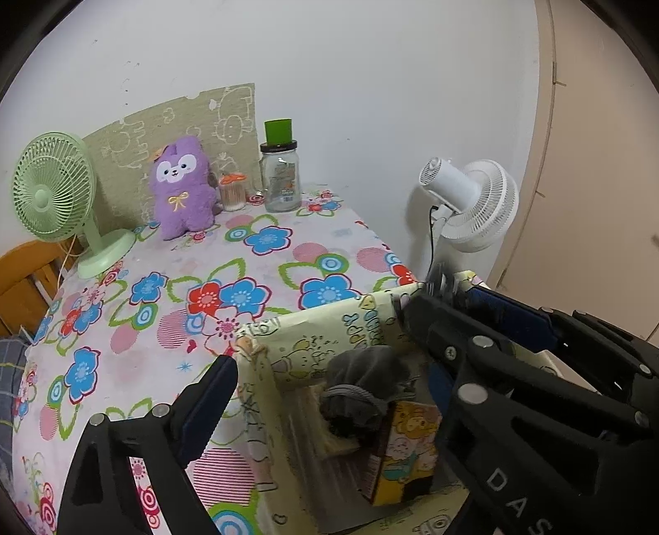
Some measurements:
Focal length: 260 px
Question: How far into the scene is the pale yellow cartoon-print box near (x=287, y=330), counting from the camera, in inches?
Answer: 6 in

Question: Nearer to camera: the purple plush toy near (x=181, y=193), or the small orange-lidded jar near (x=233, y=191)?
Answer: the purple plush toy

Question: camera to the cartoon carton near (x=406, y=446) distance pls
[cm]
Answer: 12 cm

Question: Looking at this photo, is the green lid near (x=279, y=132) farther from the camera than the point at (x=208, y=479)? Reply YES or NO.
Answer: YES

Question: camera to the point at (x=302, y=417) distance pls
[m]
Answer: 0.18 m

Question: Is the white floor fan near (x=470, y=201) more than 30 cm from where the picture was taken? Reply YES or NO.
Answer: YES

